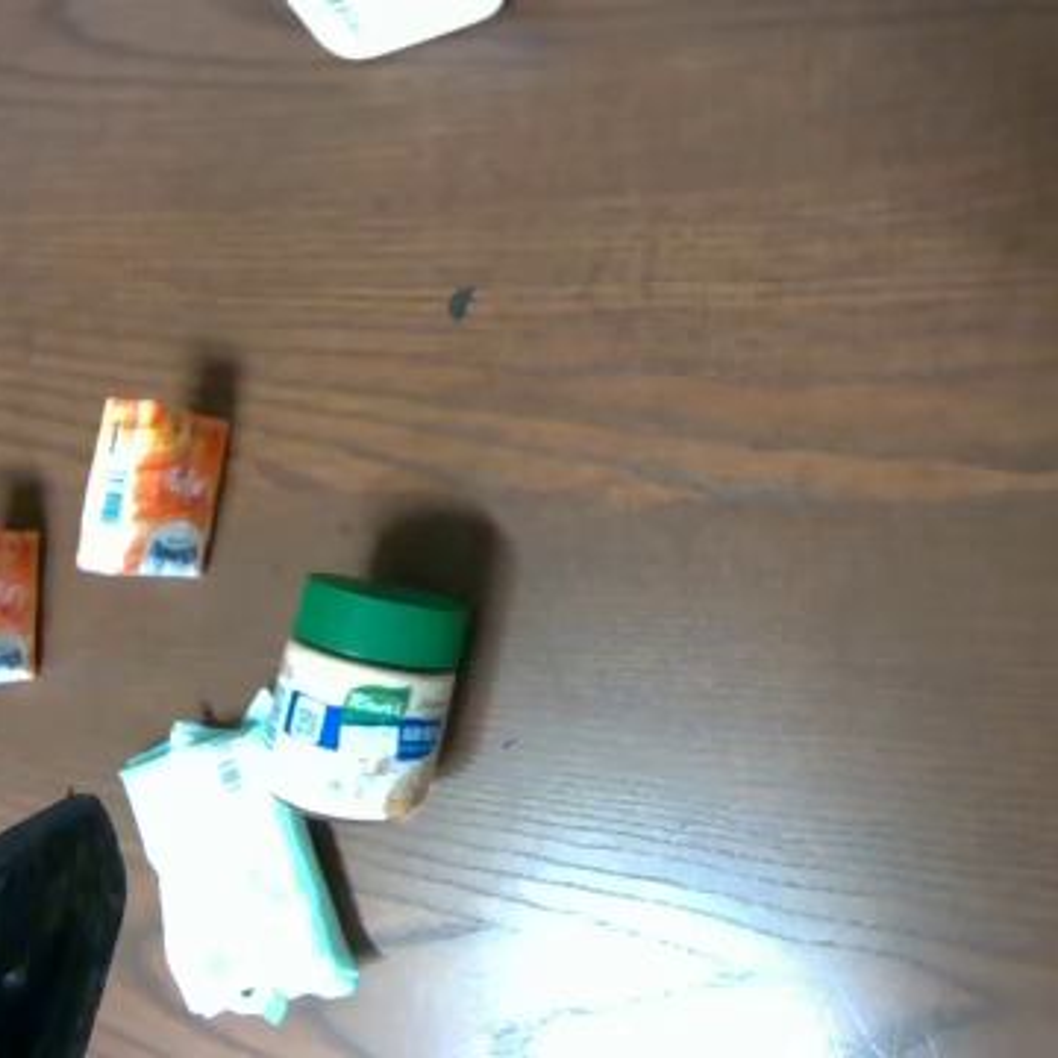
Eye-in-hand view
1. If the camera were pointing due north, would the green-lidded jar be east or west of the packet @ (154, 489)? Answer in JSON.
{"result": "east"}
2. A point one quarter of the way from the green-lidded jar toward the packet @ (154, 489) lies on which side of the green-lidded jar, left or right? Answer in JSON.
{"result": "left"}
